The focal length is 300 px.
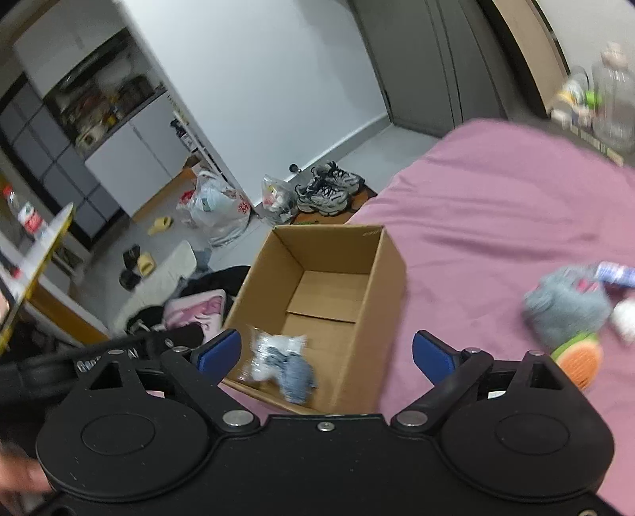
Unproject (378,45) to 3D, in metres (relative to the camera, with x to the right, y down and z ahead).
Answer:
(0.251, -1.066, 1.153)

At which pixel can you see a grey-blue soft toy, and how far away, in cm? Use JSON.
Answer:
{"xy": [566, 308], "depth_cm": 21.0}

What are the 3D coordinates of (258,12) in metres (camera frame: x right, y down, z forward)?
(-0.283, -1.038, 0.876)

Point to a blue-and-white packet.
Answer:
[617,274]

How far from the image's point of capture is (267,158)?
4.200 ft

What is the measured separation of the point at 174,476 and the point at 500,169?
51.9 centimetres

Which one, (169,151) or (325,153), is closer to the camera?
(325,153)

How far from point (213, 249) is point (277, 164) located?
51.9cm

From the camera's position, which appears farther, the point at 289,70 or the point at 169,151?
the point at 169,151

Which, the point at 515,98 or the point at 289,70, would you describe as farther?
the point at 289,70

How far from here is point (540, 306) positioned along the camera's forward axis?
23.1cm

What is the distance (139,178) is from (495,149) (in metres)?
2.385

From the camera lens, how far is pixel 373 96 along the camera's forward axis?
140.1cm

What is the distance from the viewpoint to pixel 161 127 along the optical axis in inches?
72.83

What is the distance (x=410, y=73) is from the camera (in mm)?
1157

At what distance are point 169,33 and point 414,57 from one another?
41.02 inches

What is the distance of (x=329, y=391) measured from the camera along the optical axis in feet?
1.028

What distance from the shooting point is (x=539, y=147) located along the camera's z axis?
1.304 feet

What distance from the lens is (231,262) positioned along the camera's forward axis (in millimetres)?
1287
